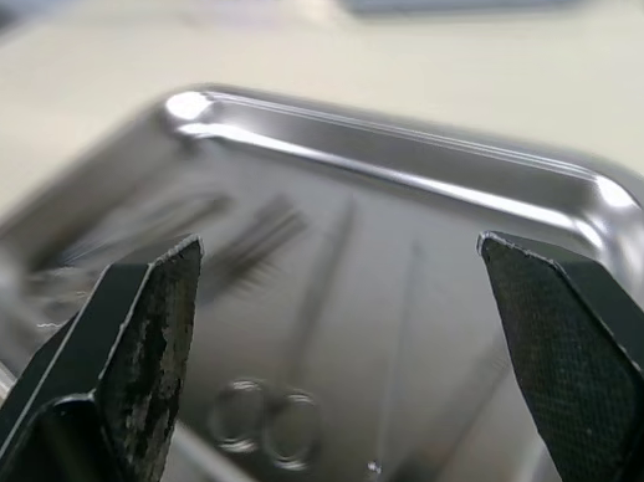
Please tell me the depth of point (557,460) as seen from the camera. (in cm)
7.7 cm
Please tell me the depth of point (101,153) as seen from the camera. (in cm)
27.9 cm
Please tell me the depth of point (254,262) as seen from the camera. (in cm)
23.8 cm
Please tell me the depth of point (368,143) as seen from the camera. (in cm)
27.1 cm
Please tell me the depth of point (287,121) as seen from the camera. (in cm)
29.9 cm
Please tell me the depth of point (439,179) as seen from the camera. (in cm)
25.2 cm
